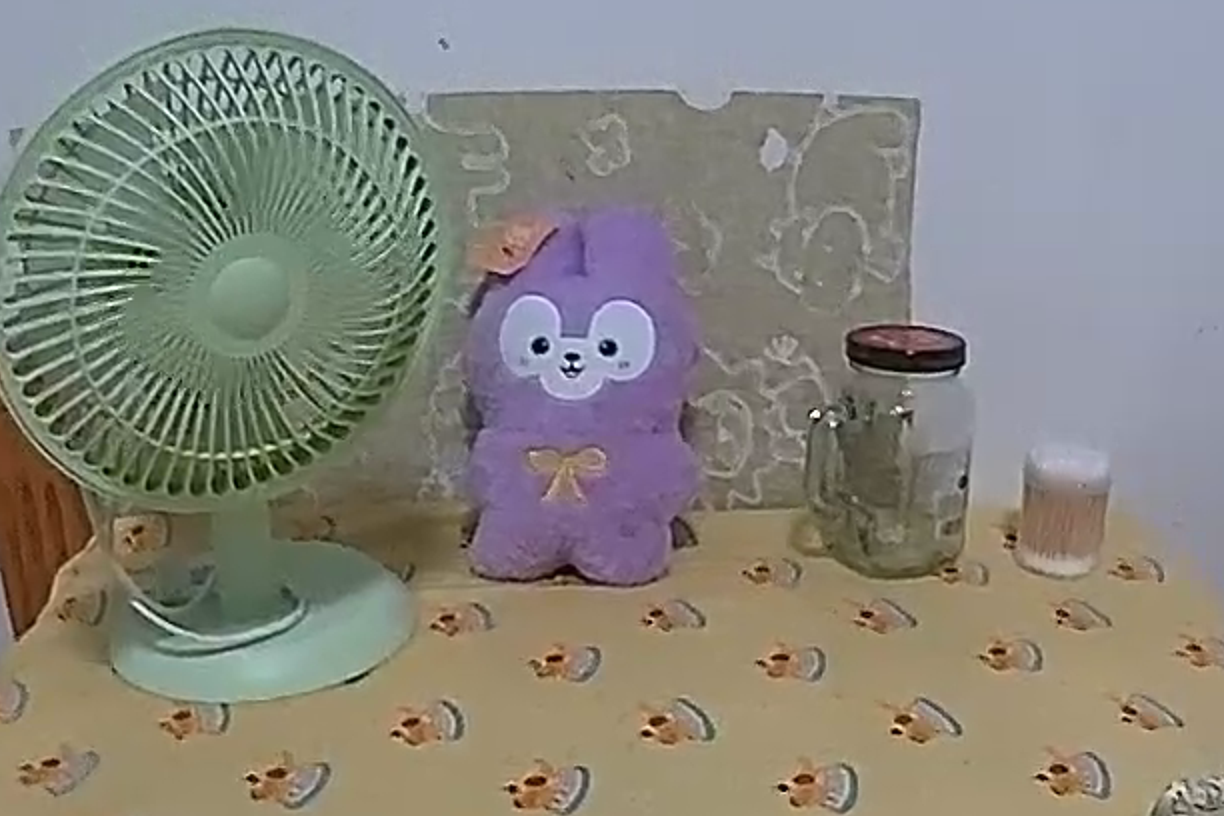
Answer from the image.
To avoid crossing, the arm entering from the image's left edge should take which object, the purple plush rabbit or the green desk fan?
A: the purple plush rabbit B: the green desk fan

B

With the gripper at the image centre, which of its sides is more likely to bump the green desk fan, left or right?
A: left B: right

A

